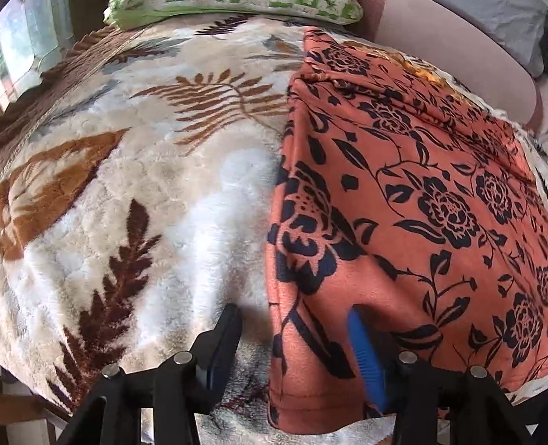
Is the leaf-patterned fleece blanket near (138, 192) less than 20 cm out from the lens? yes
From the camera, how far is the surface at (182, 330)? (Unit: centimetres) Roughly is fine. Around 11 cm.
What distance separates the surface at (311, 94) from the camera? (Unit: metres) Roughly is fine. Close to 0.22 m.
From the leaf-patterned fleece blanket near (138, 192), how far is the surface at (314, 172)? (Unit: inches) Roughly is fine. It comes to 4 in.
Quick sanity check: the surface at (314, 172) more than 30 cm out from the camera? no
